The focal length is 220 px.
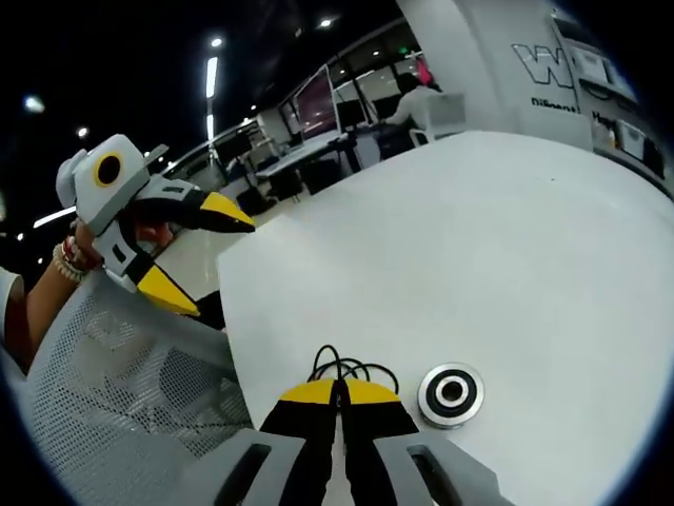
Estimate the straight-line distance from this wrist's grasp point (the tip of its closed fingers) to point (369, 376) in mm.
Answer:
36

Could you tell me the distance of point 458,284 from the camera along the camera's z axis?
0.618 feet

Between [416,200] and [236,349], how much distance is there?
0.344 meters

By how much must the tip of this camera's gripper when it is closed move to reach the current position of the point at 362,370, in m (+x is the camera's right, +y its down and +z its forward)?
(0.013, 0.017, 0.031)

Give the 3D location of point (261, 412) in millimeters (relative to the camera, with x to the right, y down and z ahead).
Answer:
(-65, 120, 149)

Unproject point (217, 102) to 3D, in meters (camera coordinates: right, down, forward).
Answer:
(-2.366, -3.187, 2.951)

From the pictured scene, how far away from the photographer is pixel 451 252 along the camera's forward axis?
225 millimetres

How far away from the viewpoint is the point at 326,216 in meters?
0.413

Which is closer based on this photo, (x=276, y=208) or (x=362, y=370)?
(x=362, y=370)

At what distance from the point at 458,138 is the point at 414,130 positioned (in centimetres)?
117.4

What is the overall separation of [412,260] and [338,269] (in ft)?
0.290

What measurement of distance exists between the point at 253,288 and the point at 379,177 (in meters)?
0.396

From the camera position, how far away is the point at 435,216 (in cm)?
29.3

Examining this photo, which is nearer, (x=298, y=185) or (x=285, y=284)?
(x=285, y=284)

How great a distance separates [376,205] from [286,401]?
36.1cm

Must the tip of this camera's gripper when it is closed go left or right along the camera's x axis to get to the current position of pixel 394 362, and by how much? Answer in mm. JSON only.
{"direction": "right", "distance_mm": 37}

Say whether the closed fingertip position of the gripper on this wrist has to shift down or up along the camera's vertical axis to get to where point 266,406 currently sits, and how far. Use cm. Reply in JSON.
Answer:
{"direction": "down", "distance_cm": 5.3}

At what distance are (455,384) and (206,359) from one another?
0.838 ft

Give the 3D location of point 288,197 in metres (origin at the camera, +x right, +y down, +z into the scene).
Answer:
(-0.811, -1.094, 3.319)

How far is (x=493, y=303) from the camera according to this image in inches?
6.20

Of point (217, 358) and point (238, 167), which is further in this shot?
point (238, 167)

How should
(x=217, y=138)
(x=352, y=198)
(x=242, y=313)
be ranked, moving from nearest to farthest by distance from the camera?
1. (x=242, y=313)
2. (x=352, y=198)
3. (x=217, y=138)

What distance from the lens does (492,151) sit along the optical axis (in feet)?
1.574

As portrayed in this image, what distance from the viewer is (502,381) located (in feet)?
0.350

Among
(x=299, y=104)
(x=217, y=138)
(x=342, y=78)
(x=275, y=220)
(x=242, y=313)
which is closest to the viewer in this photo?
(x=242, y=313)

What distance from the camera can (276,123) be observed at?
4.498 metres

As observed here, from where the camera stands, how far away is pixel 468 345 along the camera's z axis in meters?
0.140
